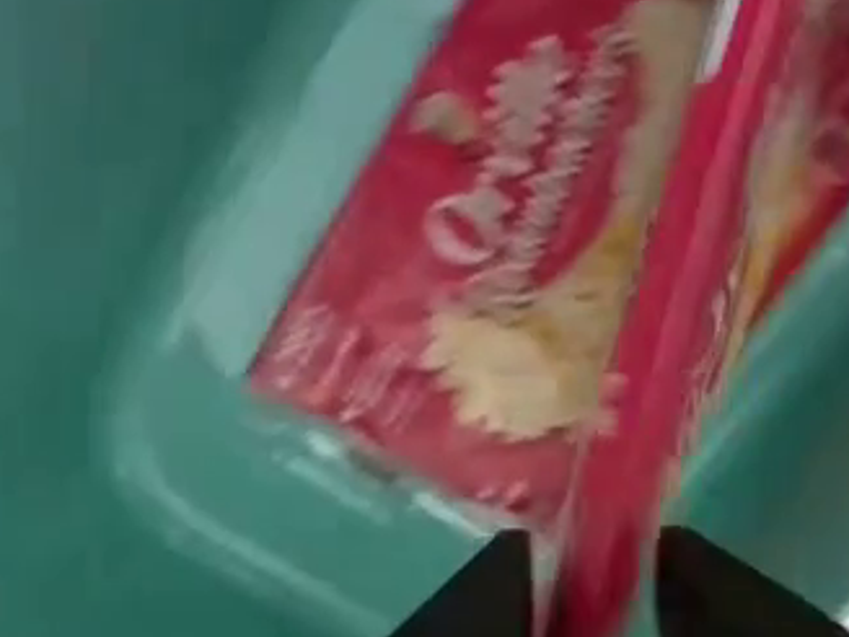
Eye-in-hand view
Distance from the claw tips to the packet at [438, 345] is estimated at 11.3 centimetres.
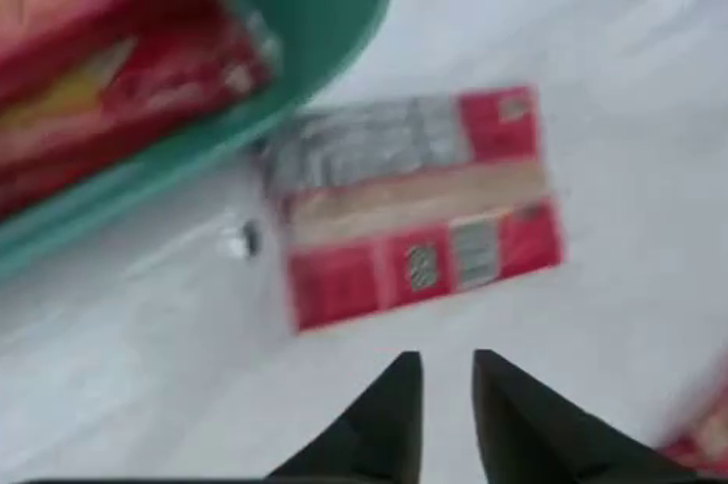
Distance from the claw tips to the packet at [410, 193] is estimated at 16.1 centimetres.
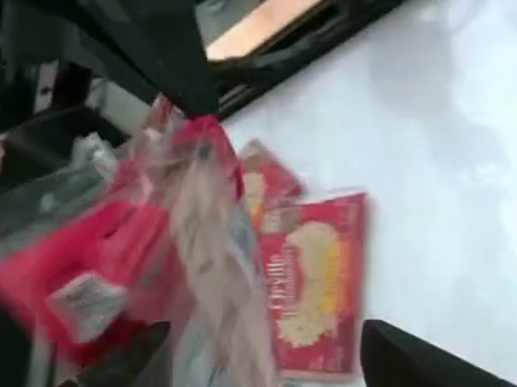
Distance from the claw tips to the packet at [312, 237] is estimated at 31.8 centimetres.
